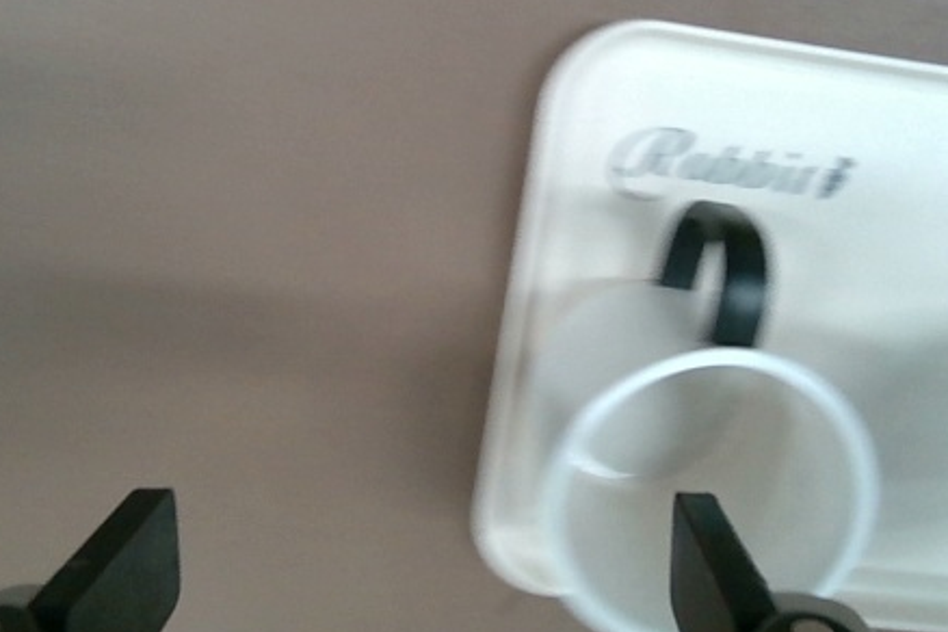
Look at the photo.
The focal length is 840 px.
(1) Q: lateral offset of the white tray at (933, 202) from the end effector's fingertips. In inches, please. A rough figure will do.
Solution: 7 in to the right.
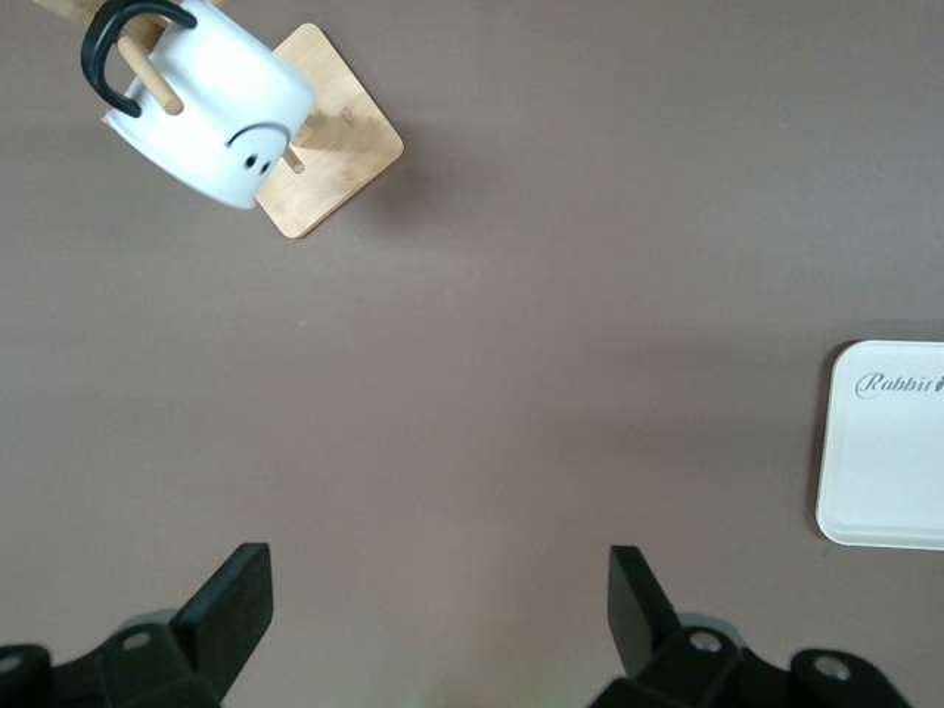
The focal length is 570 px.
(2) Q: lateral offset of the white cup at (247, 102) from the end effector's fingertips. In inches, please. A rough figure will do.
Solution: 5 in to the left.
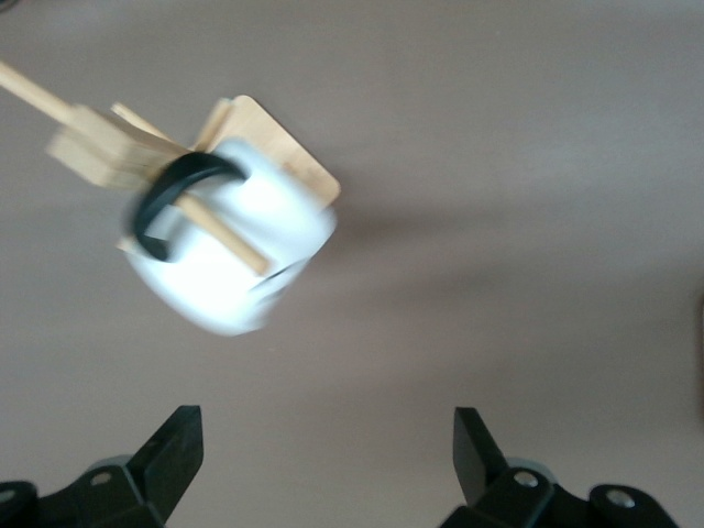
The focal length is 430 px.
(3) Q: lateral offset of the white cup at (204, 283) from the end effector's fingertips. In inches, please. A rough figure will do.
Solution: 3 in to the left.
